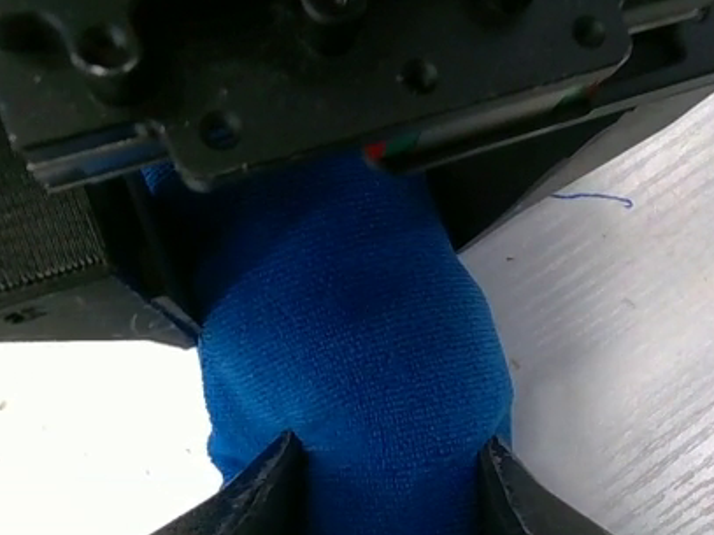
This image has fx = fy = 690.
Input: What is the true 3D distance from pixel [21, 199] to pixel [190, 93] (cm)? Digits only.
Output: 2.6
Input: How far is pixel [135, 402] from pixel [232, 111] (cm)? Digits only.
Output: 15.4
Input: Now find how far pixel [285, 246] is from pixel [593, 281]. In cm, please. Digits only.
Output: 8.5
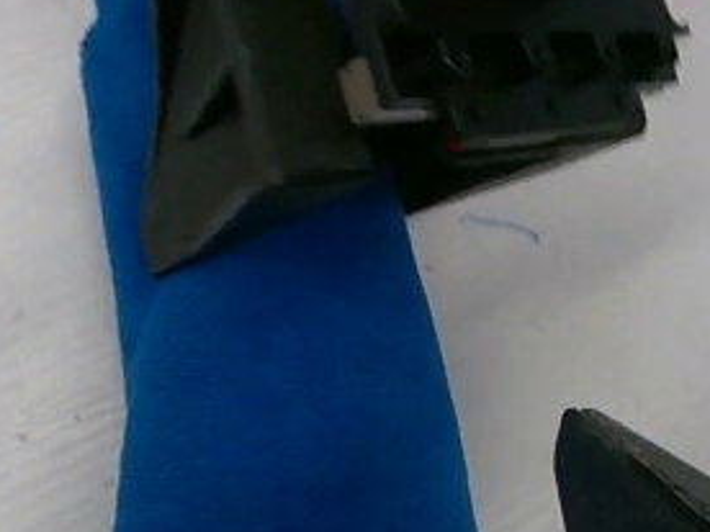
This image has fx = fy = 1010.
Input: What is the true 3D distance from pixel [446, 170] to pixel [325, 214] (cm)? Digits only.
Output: 3.0
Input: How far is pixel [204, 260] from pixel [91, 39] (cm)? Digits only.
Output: 6.9
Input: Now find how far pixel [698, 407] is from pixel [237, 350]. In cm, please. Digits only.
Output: 14.9
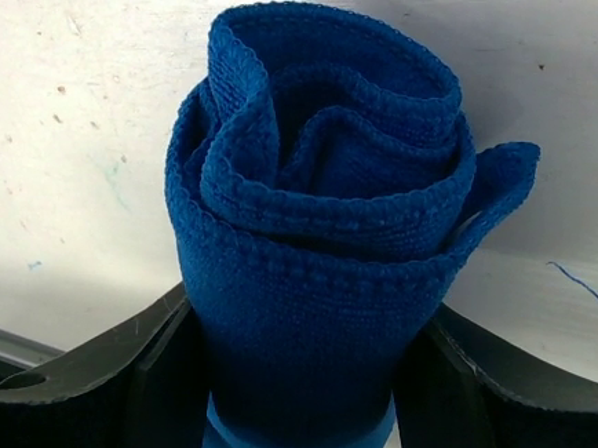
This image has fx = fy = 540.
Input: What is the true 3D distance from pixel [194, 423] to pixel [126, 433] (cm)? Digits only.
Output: 4.5
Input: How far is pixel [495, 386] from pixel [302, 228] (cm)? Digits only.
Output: 3.5
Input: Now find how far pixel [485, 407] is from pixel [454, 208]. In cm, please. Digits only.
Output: 3.7
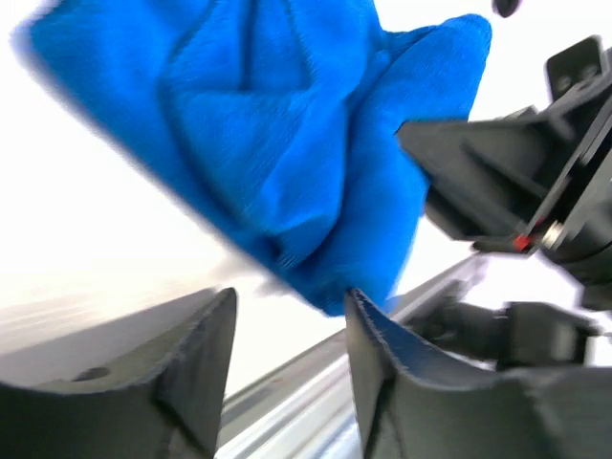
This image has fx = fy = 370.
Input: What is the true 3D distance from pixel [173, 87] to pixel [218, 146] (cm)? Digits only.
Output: 2.2
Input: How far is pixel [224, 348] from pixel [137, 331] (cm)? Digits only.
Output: 3.1
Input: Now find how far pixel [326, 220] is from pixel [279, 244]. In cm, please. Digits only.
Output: 2.2
